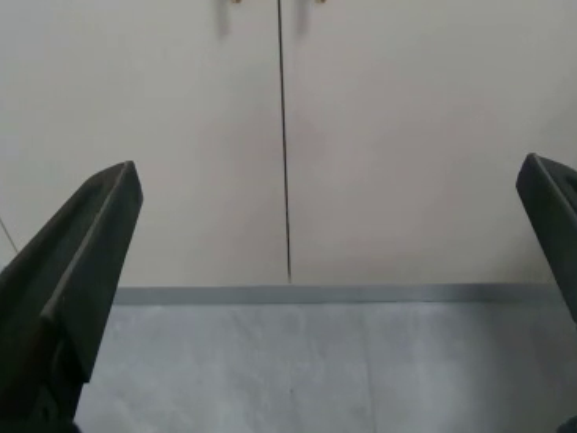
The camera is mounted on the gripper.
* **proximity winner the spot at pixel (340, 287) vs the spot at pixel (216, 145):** spot at pixel (216, 145)
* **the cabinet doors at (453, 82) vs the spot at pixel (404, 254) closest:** cabinet doors at (453, 82)
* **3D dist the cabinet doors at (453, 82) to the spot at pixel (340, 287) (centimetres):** 42.8
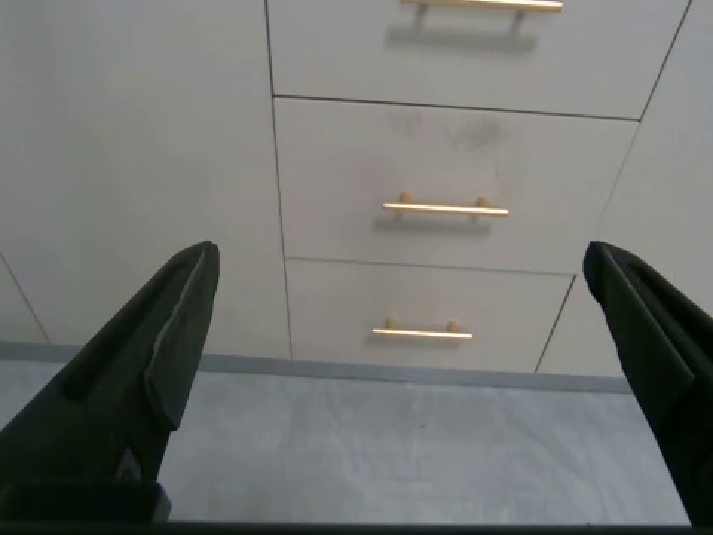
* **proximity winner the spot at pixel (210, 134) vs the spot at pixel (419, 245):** spot at pixel (210, 134)
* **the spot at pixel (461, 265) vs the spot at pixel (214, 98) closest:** spot at pixel (214, 98)
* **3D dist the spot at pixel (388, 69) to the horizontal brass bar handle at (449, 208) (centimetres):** 19.3
